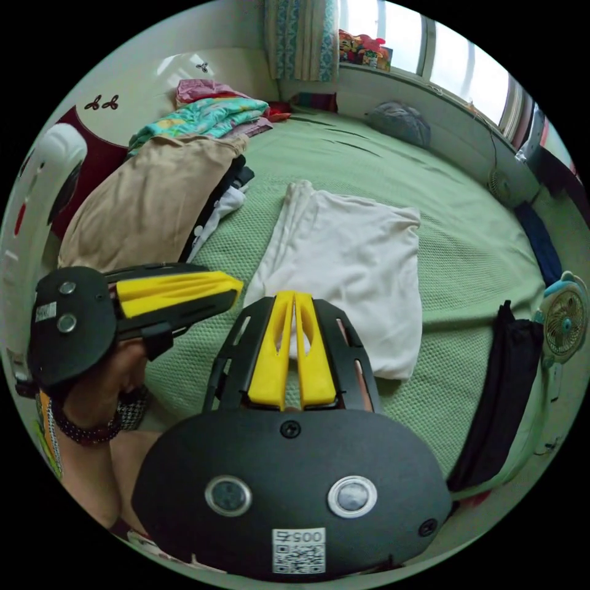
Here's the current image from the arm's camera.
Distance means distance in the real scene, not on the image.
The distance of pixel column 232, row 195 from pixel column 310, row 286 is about 22.8 cm.
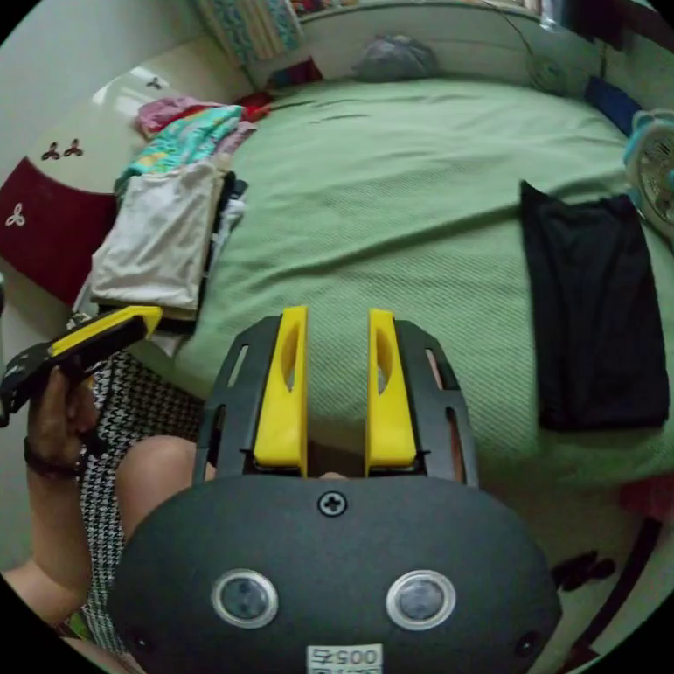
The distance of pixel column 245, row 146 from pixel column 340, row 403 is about 99.2 cm.
